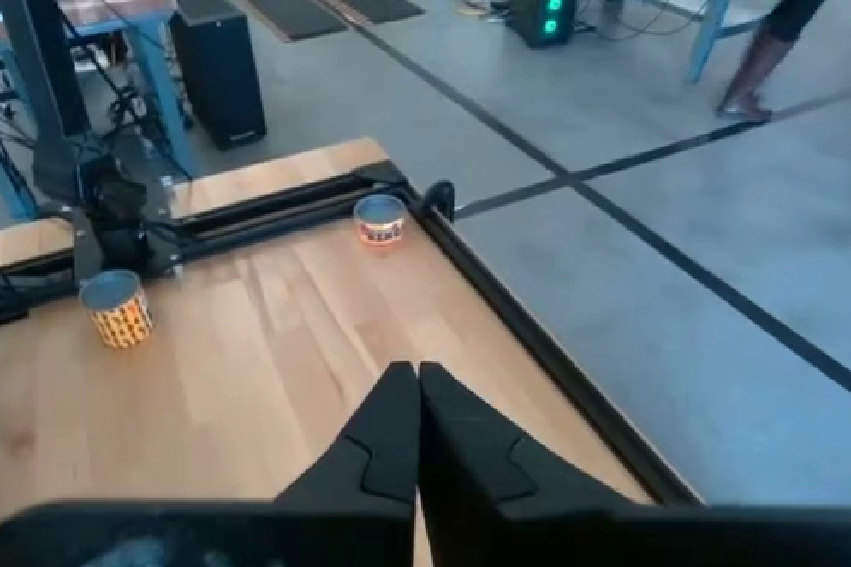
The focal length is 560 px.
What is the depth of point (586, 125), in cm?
267.4
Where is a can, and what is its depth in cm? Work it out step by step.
Pixel: (110, 295)
Edges: (100, 272), (138, 342)
Size in the image = sqrt((138 - 100)^2 + (342 - 272)^2) = 80 px
Actual size: about 8.6 cm
Distance = focal length * actual size / size in the image = 560 * 8.6 / 80 = 60.2 cm
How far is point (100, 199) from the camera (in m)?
0.61
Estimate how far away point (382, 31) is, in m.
3.79
